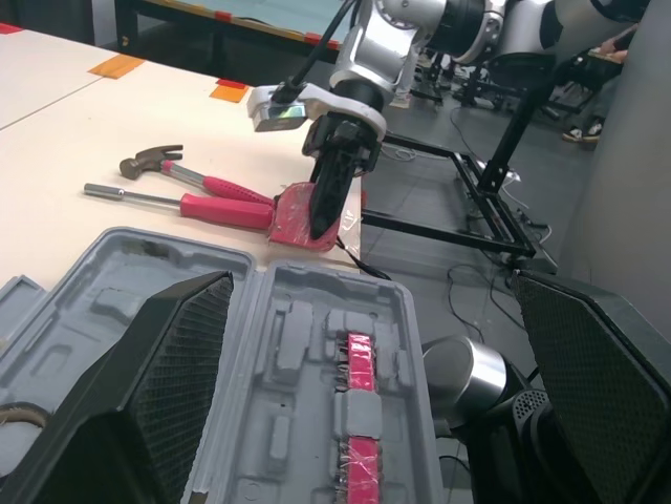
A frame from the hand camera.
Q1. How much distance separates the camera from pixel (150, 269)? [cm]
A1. 30.8 centimetres.

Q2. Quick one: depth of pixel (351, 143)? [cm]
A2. 33.6 centimetres.

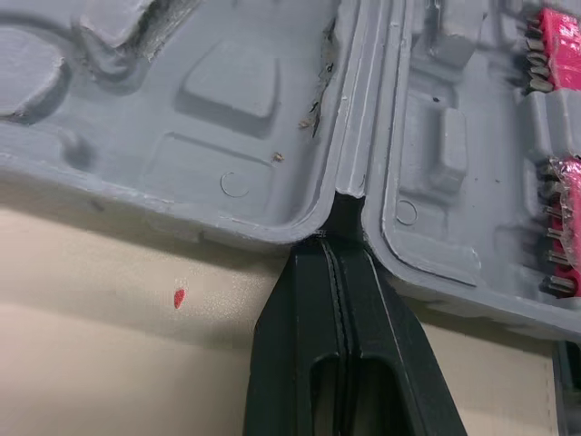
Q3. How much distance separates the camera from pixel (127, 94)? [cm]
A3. 9.8 centimetres.

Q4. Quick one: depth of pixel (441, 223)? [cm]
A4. 10.8 centimetres.

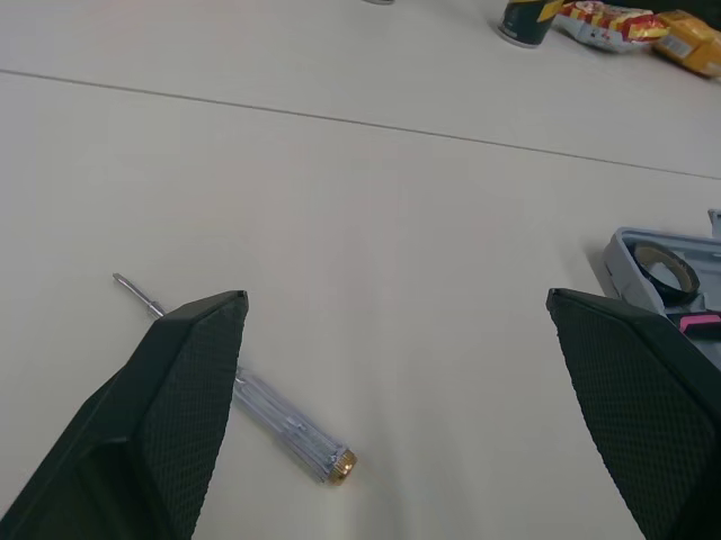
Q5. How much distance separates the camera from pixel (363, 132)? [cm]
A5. 30.7 centimetres.

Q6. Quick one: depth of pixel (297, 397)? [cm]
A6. 16.8 centimetres.

